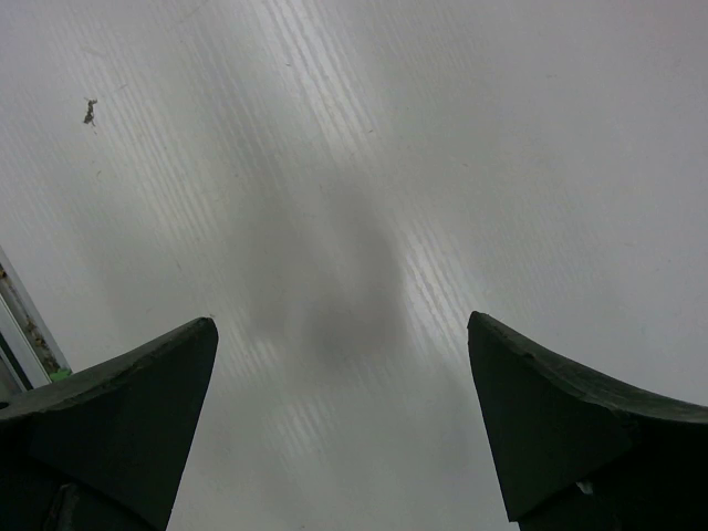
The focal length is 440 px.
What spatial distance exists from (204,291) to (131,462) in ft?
0.434

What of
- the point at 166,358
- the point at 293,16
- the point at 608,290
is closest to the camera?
the point at 166,358

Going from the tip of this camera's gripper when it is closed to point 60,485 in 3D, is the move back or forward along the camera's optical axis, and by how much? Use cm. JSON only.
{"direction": "back", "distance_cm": 7.7}

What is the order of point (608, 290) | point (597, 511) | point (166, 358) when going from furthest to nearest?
point (608, 290), point (166, 358), point (597, 511)

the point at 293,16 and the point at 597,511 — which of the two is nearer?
the point at 597,511

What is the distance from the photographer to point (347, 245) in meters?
0.219

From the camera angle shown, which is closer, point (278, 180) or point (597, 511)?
point (597, 511)

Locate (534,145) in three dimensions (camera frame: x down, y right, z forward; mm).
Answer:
(-62, 90, 219)

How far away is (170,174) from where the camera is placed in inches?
8.36

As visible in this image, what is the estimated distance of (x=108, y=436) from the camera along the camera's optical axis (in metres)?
0.085

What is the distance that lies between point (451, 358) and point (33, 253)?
0.216 meters

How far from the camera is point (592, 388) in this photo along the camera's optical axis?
82 mm

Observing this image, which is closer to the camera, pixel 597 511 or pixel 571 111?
pixel 597 511

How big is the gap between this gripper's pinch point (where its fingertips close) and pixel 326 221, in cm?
8.1

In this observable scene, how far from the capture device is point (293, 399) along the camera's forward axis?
0.226m

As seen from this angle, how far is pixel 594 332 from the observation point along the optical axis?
9.03 inches

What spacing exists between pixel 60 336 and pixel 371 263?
0.527ft

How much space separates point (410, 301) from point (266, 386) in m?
0.086

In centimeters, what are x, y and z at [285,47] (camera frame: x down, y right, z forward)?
(-10.7, -3.4, 20.9)

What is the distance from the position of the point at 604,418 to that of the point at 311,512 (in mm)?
206

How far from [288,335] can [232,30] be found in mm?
151

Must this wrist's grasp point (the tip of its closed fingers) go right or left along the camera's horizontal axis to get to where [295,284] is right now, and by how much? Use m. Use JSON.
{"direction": "left", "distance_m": 0.025}

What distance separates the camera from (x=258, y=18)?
0.207m

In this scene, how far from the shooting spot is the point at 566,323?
228 mm

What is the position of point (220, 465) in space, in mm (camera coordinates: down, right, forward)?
(103, -71, 227)

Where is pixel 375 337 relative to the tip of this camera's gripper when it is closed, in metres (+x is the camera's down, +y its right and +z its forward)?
(0.016, 0.015, 0.076)

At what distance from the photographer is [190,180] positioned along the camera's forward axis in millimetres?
213
